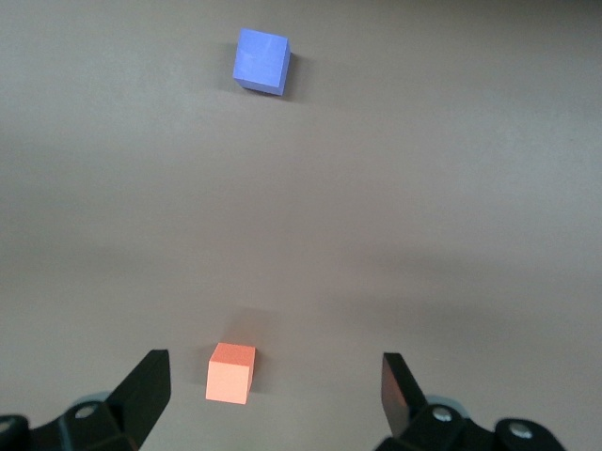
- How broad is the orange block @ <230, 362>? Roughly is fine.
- 6 centimeters
